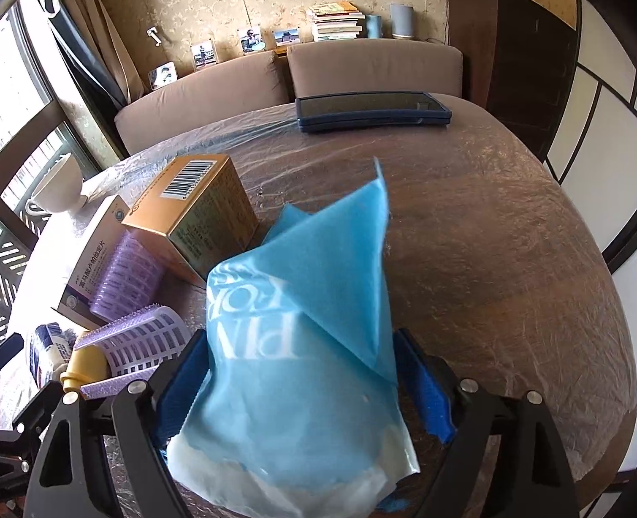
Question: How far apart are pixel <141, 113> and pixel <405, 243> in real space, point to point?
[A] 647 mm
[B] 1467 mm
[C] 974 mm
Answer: B

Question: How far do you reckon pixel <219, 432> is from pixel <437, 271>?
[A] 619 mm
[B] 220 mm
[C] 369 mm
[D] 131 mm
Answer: D

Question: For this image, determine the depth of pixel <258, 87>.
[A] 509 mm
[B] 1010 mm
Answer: B

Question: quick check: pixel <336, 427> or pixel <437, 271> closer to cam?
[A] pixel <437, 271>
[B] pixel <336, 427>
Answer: B

